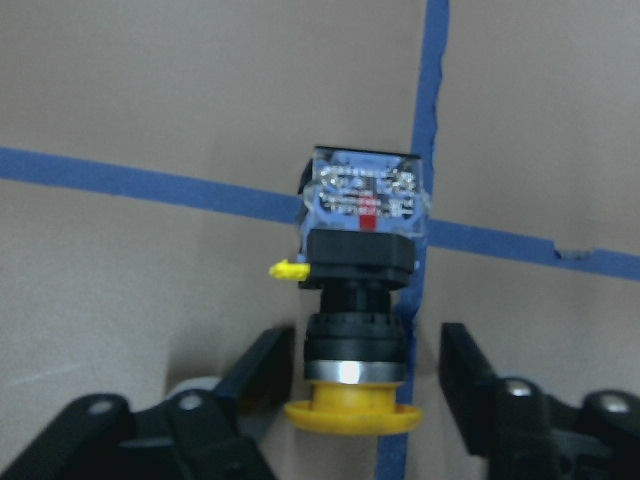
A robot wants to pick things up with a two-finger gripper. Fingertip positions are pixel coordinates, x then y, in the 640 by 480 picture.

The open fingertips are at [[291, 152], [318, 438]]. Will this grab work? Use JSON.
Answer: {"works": true}

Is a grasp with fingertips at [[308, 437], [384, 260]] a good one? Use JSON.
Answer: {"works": false, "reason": "finger_hits_object"}

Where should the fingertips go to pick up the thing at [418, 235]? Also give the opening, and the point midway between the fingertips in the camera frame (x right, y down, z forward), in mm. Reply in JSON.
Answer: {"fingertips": [[233, 271], [428, 297]], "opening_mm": 64, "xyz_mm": [2, 15, 149]}

